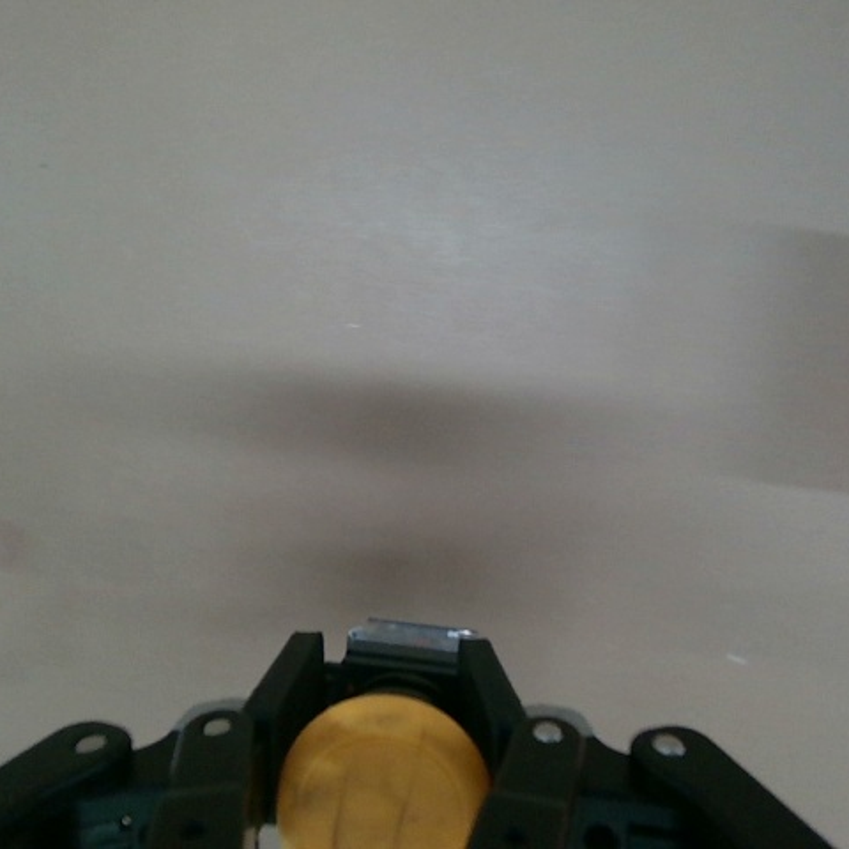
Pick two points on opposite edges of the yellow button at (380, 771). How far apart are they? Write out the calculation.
Actual size: about 3.7 cm
Edges: (282, 771), (487, 771)
Size in the image = 487 - 282 = 205 px
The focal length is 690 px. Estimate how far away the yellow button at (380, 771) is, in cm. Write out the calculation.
Depth = focal length * actual size / size in the image = 690 * 3.7 / 205 = 12.5 cm
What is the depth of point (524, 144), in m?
0.286
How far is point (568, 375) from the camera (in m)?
0.300
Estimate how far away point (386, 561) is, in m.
0.312
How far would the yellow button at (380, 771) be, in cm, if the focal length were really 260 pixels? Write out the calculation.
Depth = focal length * actual size / size in the image = 260 * 3.7 / 205 = 4.7 cm
